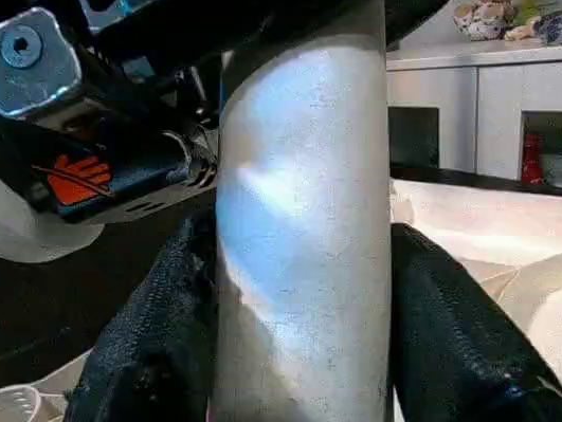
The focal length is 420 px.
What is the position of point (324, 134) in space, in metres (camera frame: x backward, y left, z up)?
(-0.084, -0.009, 0.015)

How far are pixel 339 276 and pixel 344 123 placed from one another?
0.102 ft

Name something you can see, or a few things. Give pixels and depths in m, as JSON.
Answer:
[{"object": "leg", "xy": [301, 214], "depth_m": 0.084}]

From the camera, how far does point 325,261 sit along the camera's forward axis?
0.084 m

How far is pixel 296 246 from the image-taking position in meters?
0.084

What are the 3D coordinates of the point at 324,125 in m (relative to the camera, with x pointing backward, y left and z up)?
(-0.084, -0.009, 0.017)

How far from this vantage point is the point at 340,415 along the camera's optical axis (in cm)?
8.0

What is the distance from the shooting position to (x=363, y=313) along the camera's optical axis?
0.085 m

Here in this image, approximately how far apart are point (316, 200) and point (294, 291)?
0.019 metres

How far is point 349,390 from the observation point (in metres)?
0.081

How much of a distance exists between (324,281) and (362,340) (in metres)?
0.014

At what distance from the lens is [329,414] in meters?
0.080

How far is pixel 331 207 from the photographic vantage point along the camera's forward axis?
3.33 inches

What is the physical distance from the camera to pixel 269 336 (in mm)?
83
